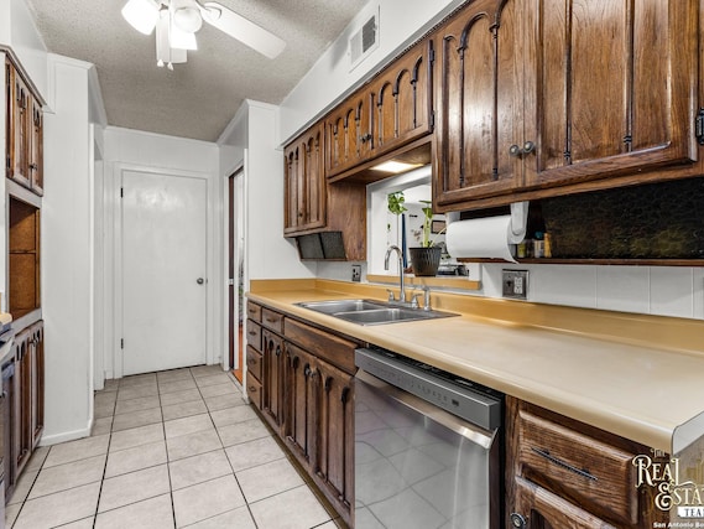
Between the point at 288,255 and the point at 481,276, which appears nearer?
the point at 481,276

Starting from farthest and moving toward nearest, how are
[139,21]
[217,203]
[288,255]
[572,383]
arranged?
[217,203] → [288,255] → [139,21] → [572,383]

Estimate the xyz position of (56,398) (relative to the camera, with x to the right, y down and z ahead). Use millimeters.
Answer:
(-1874, 847, 2521)

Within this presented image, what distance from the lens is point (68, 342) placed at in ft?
8.37

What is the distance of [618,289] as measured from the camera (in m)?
1.24

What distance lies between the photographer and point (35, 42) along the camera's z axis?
2.25 m

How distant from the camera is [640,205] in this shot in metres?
1.11

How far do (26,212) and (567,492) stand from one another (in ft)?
9.98

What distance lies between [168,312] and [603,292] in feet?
12.9

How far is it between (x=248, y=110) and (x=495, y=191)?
2504 millimetres

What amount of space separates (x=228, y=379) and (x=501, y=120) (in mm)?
3393

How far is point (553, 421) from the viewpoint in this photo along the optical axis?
31.9 inches

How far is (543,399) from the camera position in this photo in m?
0.80

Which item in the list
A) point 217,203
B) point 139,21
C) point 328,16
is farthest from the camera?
point 217,203

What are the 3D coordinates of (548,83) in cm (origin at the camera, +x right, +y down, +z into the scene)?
(58, -53, 112)

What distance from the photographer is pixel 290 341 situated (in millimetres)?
2160

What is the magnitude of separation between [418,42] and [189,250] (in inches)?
129

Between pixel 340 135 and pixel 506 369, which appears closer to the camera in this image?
pixel 506 369

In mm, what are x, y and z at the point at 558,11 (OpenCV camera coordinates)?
(592, -723, 1092)

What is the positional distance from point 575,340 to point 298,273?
245cm

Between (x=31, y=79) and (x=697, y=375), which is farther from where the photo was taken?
(x=31, y=79)

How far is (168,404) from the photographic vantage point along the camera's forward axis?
3.14 m

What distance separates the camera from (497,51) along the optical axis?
1.28 meters
